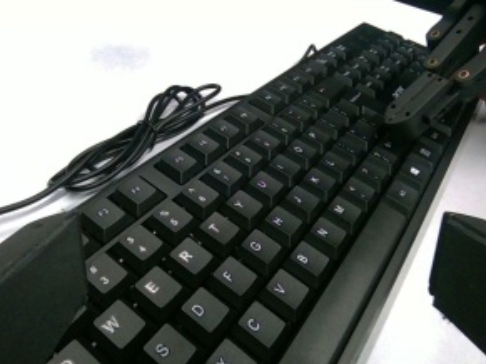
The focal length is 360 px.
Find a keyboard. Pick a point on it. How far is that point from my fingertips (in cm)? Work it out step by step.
Where the fingertips would meet: at (256, 224), depth: about 11.4 cm
Keyboard: at (248, 237), depth: about 15.8 cm
Forward = object depth - fingertip depth = 15.8 - 11.4 = 4.4 cm
Right of the fingertips: about 0.0 cm
Down from the fingertips: about 0.9 cm
Total distance = sqrt(forward^2 + right^2 + down^2) = sqrt(4.4^2 + 0.0^2 + 0.9^2) = 4.5 cm
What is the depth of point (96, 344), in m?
0.123
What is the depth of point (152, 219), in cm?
15.9
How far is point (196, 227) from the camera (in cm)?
16.3
